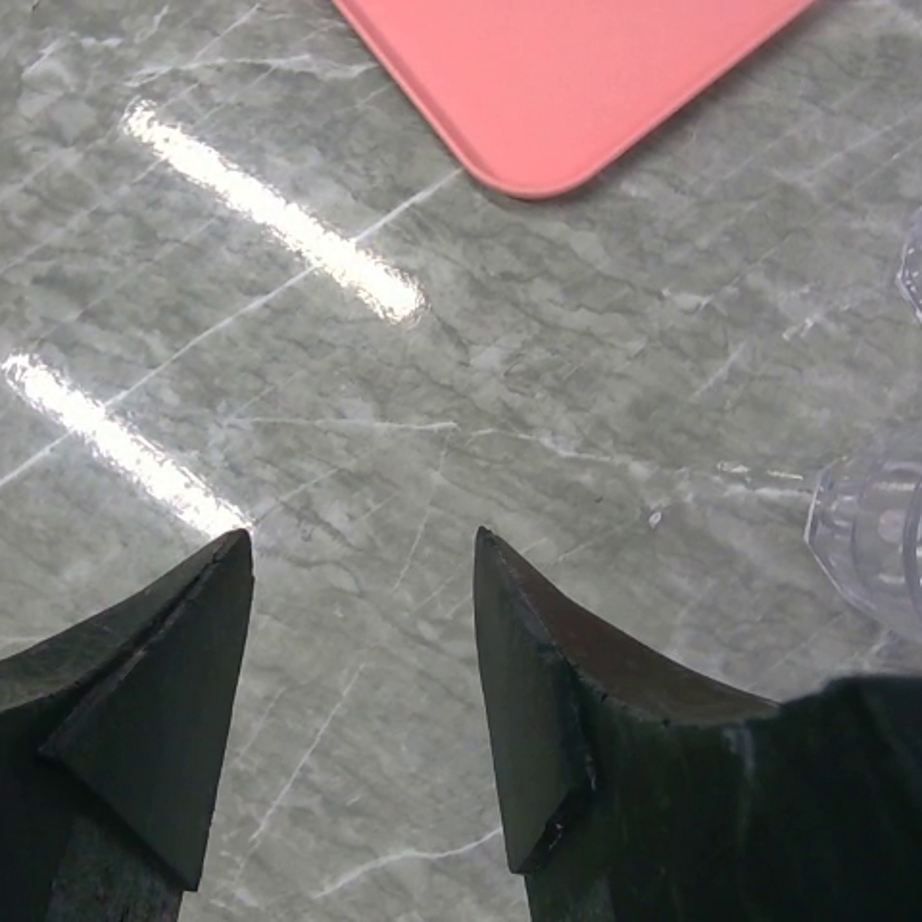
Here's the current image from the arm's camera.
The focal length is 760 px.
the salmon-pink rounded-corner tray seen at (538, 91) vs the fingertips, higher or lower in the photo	Higher.
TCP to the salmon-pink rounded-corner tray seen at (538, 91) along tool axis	0.21 m.
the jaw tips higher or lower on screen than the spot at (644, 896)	Higher.
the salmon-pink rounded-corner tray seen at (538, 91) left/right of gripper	Right.
